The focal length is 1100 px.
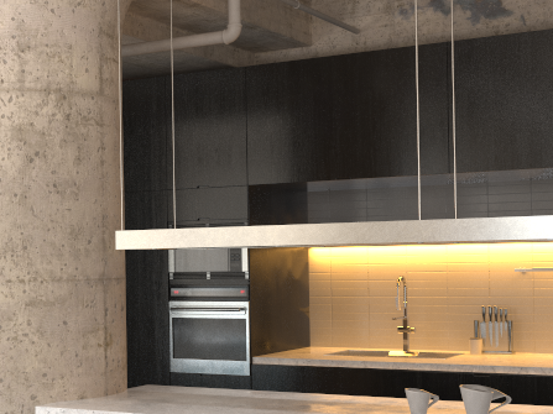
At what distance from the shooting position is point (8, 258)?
5.31 m

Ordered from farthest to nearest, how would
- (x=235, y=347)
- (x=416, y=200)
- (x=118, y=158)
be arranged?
(x=416, y=200) → (x=235, y=347) → (x=118, y=158)

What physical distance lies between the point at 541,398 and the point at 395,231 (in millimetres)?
2717

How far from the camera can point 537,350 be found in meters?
7.90

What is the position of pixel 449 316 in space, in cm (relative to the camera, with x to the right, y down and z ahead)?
(126, 81, 818)

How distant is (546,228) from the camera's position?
14.3 feet

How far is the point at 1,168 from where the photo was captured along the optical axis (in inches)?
210

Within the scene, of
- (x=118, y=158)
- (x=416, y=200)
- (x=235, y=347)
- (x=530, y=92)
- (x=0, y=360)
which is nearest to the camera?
(x=0, y=360)

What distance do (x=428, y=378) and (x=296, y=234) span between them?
2.70 metres

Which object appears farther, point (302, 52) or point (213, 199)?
point (302, 52)

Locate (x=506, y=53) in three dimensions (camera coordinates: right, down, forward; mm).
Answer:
(1419, -950, 7042)

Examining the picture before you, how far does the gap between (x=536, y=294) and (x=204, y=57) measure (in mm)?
2952

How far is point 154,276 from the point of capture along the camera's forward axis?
814cm

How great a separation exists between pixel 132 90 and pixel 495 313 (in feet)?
10.2

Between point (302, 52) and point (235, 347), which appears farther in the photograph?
point (302, 52)

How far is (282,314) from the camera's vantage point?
8.24m

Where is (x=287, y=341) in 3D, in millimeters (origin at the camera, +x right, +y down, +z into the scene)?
(82, 1019, 8304)

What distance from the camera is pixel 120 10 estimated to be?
583 centimetres

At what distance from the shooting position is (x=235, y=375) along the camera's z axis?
7.80 metres

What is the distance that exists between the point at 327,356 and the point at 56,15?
11.2ft

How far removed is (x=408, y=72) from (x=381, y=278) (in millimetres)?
1801

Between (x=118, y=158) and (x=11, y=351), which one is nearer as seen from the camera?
(x=11, y=351)

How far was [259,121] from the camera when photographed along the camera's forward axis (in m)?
7.79
